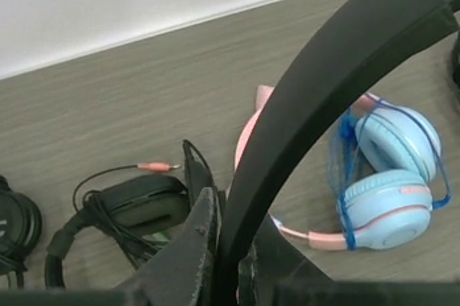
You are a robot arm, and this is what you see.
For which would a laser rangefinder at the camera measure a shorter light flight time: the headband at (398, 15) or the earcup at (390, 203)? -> The headband.
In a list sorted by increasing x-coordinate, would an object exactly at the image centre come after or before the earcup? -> Before.
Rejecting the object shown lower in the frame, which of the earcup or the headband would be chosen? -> The headband.
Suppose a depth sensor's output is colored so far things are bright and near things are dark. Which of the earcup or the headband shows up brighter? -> The earcup.
